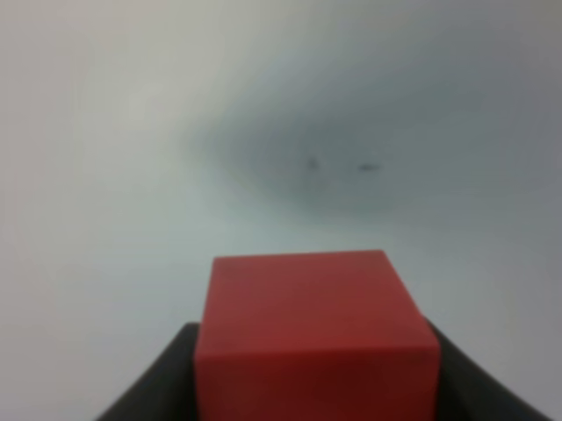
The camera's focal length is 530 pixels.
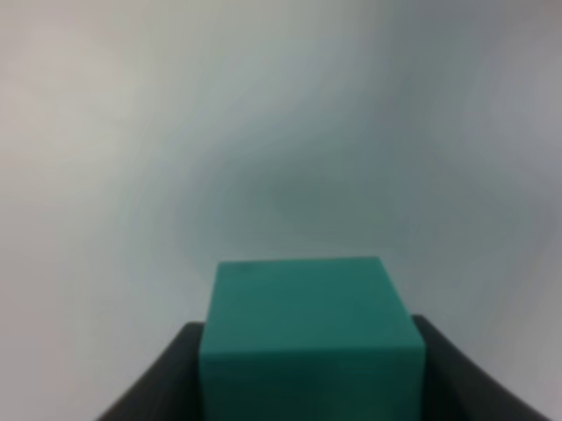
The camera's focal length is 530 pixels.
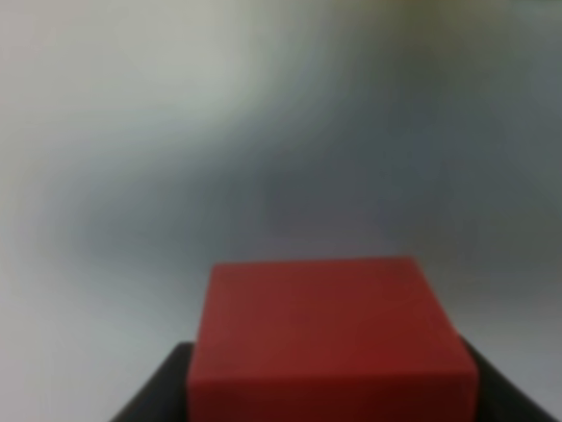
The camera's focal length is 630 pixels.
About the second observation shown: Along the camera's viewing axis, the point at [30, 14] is 16.7cm out.
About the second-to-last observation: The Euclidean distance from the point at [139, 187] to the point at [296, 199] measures 5.6cm.
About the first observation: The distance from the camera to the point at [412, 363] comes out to 9.5cm.
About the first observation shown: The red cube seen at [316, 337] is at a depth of 9.6cm.
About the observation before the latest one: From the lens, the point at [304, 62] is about 18.3cm away.
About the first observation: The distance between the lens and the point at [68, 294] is 20.6cm.
